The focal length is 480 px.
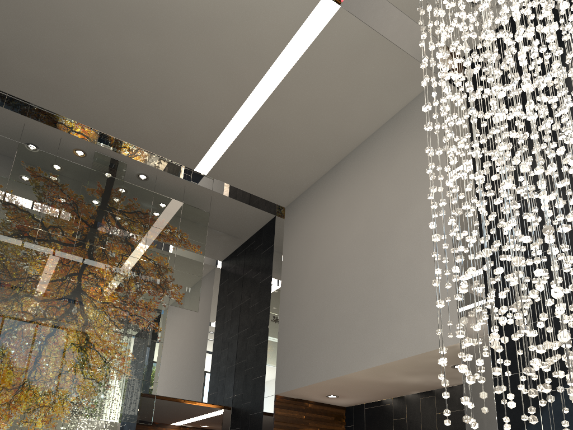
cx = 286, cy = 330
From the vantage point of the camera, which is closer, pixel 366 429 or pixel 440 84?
pixel 440 84

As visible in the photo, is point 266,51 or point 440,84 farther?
point 266,51

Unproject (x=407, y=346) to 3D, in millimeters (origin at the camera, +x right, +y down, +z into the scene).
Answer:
(1233, 161, 4911)

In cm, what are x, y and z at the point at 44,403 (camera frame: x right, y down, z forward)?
(-286, 86, 569)

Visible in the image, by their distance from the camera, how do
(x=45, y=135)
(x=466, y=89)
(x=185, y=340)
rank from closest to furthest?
1. (x=466, y=89)
2. (x=45, y=135)
3. (x=185, y=340)

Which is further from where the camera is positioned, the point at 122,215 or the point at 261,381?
the point at 261,381

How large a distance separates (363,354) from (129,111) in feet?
13.9

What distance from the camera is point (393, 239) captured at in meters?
5.47

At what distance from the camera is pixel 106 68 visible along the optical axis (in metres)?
5.52

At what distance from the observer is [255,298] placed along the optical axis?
8184 mm

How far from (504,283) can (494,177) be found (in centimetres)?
130

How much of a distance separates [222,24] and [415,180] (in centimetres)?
258

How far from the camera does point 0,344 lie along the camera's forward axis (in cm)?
560

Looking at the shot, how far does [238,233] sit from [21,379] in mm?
4544

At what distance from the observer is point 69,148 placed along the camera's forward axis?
6843 mm

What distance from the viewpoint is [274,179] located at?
23.9 ft

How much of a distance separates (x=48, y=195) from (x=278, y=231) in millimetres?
3421

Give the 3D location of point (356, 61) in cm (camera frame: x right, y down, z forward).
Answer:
(76, -294, 528)

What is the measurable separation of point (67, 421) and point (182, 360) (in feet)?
7.47

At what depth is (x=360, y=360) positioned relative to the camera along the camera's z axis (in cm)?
550

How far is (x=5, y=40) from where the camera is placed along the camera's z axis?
17.2 ft

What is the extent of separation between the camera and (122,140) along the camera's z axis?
664 cm

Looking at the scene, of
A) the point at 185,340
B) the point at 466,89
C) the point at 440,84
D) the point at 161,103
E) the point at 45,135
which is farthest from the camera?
the point at 185,340
